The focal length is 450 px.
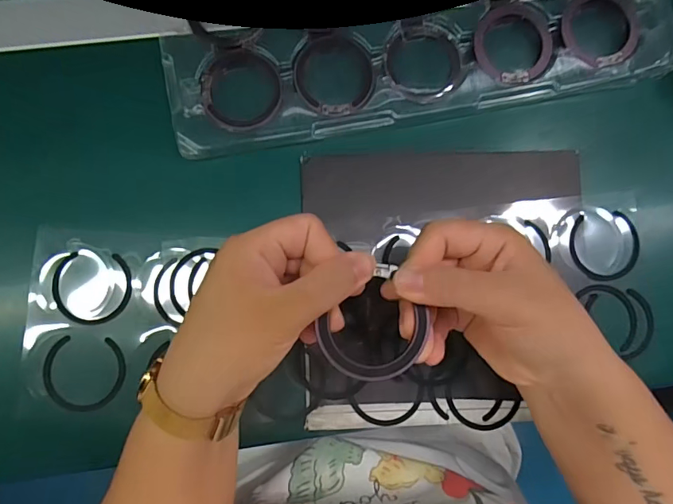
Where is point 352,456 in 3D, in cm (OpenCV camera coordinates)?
(1.2, 15.1, 32.9)

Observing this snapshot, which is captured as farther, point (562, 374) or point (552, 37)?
point (552, 37)

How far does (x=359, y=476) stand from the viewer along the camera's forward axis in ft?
1.045

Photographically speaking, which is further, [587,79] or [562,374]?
[587,79]

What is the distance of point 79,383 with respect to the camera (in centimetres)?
30.4

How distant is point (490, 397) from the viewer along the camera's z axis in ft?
1.024

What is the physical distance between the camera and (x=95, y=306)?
310mm

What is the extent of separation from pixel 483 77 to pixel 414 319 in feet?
0.658

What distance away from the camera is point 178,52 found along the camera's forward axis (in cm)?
31.5

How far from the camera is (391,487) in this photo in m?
0.310

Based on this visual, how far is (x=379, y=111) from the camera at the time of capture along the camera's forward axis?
0.318 m

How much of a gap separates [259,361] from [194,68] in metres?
0.219

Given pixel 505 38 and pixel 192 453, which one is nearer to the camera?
pixel 192 453

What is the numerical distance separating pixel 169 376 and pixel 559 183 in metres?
0.296

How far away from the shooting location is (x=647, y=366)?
1102 mm

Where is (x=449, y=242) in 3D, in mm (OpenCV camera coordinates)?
(59, -5, 232)

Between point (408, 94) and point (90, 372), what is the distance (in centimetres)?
29.7

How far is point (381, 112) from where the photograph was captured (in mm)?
318

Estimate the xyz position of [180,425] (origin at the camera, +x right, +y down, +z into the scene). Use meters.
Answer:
(-0.073, 0.081, 0.209)

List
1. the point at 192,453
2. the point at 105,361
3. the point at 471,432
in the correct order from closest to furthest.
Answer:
the point at 192,453
the point at 105,361
the point at 471,432

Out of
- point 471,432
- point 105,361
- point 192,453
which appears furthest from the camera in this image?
point 471,432

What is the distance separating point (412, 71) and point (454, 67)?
32 millimetres
